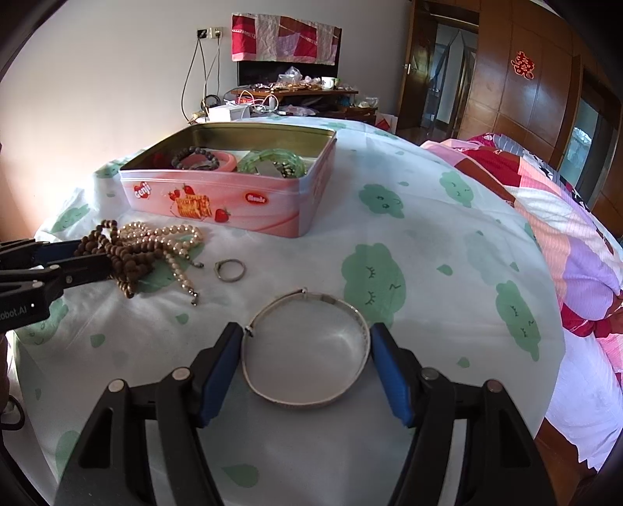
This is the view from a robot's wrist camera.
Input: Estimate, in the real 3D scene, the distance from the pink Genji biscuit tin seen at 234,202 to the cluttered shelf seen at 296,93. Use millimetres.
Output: About 1377 mm
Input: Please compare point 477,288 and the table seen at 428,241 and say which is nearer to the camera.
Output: Point 477,288
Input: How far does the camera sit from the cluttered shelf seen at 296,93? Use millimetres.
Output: About 1146 mm
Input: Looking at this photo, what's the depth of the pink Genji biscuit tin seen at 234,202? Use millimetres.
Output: About 164 mm
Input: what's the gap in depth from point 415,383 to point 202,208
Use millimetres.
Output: About 108 mm
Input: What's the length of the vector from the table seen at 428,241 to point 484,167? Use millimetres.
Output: About 643 mm
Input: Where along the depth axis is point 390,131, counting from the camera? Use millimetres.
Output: About 2363 mm
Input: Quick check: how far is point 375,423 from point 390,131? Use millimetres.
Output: About 2975 mm
